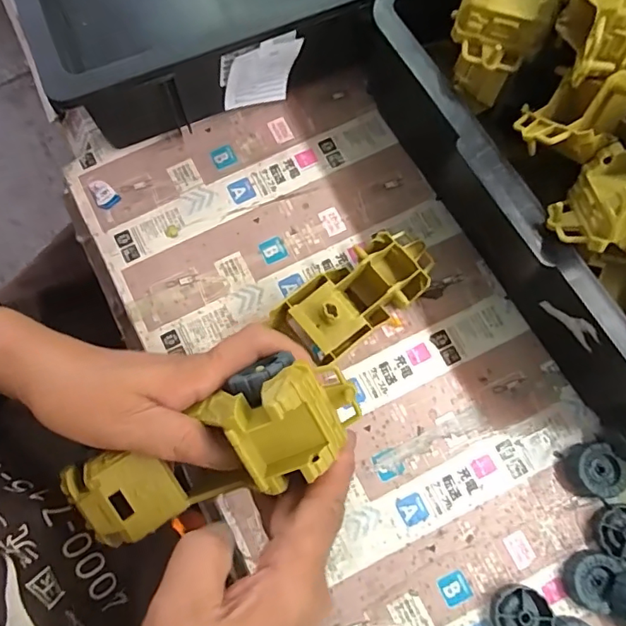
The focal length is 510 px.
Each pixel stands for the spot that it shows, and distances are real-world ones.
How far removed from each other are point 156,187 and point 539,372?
13.58 inches

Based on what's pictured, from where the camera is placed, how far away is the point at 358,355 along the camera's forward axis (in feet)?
1.30

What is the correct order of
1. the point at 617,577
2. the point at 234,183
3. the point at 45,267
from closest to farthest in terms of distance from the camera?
the point at 617,577 < the point at 234,183 < the point at 45,267

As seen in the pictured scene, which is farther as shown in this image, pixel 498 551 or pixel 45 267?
pixel 45 267

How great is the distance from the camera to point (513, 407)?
39.5 cm

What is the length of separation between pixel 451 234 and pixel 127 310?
272 mm

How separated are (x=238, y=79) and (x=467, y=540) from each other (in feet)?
1.28

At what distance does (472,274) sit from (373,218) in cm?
9.2

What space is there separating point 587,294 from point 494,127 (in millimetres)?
147

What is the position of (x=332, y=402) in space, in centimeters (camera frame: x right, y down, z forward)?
(1.0, 4.7, 26.6)

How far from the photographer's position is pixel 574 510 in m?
0.38

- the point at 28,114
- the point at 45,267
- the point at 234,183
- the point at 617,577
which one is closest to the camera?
the point at 617,577

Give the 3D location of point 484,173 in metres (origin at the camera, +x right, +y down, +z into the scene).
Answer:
(0.105, -0.086, 0.328)

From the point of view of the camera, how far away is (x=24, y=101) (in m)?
1.32

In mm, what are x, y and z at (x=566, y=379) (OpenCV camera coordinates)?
(194, 52, 402)

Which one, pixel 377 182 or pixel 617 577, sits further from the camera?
pixel 377 182

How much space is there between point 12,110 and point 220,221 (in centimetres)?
122.6

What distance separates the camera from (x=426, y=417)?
38.8 cm

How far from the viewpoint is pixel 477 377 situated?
400 mm

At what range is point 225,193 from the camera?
430mm

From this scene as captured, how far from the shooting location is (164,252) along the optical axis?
41.2cm

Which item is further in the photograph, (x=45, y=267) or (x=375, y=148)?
(x=45, y=267)

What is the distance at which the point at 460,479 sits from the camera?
376 millimetres
